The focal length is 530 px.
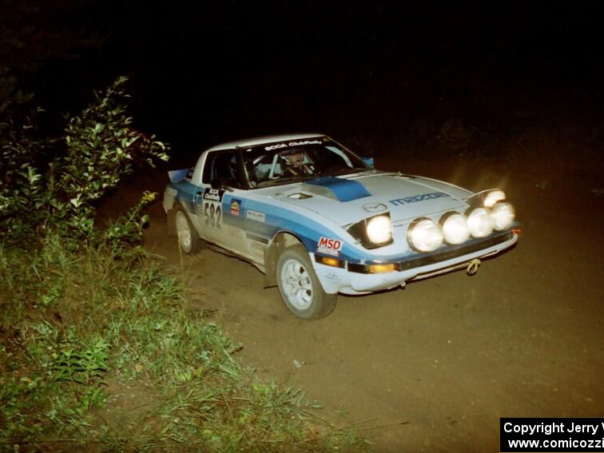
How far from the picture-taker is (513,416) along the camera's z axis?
3.45 metres

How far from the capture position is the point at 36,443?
11.0 ft

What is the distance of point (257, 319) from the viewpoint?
5141 mm

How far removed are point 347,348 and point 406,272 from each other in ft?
2.72

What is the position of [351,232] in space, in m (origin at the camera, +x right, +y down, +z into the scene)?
(0.41, 0.05, 4.41)

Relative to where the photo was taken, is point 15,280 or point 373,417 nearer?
point 373,417

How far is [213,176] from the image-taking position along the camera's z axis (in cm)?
651

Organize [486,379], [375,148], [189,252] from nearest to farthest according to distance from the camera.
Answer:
1. [486,379]
2. [189,252]
3. [375,148]

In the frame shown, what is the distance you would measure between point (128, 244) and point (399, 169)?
6990mm

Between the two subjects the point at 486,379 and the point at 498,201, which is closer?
the point at 486,379

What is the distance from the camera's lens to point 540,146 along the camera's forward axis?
1092 centimetres

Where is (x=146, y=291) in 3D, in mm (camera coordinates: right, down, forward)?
(-1458, 607, 5031)

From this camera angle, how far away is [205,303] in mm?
5550

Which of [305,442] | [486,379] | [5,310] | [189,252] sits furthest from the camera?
[189,252]

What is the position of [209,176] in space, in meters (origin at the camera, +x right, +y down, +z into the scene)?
(-1.12, -0.60, 6.52)

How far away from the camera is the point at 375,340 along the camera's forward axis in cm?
460

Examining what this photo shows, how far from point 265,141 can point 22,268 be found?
2794 millimetres

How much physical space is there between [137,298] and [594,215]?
20.1 feet

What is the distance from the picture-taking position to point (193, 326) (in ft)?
14.8

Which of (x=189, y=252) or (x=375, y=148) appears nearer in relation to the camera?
(x=189, y=252)

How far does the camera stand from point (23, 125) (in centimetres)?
604

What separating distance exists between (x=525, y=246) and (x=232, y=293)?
11.5 feet

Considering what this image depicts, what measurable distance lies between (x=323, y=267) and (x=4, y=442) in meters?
2.56
